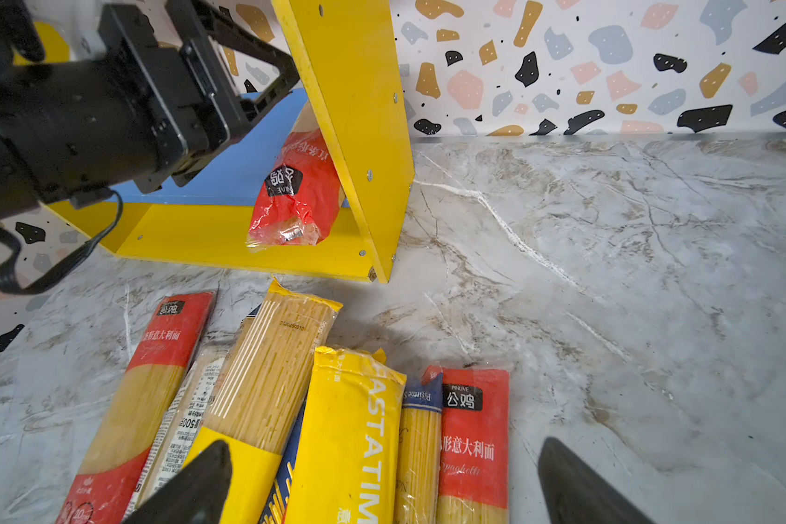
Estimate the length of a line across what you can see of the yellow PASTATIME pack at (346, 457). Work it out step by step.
Actual size ≈ 7.8 cm
Opposite edges: (298, 452), (396, 463)
Apparent size = √((396 - 298)² + (463 - 452)²) = 99 px
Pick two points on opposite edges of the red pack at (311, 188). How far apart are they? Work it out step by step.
Actual size ≈ 6.2 cm
Opposite edges: (271, 171), (341, 201)
Apparent size = √((341 - 271)² + (201 - 171)²) = 76 px
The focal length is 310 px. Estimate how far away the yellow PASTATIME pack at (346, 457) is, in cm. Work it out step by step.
Distance from the camera = focal length · actual size / apparent size = 310 · 7.8 / 99 = 24.4 cm
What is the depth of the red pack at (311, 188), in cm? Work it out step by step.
Distance from the camera = focal length · actual size / apparent size = 310 · 6.2 / 76 = 25.3 cm
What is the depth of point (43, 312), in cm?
52.8
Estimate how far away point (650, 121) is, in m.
0.467
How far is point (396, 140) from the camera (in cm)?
39.8
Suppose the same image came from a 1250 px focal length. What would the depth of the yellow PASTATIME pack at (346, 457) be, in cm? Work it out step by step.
Distance from the camera = focal length · actual size / apparent size = 1250 · 7.8 / 99 = 98.5 cm
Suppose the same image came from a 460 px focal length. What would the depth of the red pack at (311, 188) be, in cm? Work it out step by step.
Distance from the camera = focal length · actual size / apparent size = 460 · 6.2 / 76 = 37.5 cm
